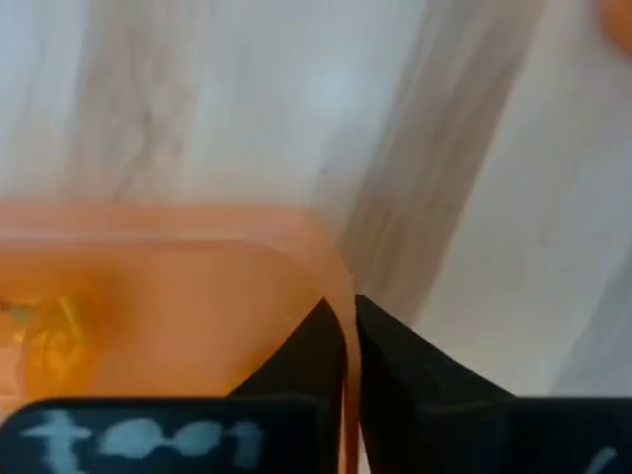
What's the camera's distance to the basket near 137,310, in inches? 6 in
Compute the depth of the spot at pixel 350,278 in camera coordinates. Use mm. 134 mm
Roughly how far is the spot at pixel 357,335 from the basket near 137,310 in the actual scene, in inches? 4 in
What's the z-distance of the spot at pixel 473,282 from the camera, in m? 0.13 m
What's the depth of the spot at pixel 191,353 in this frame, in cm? 15 cm
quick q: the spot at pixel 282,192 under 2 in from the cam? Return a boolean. false
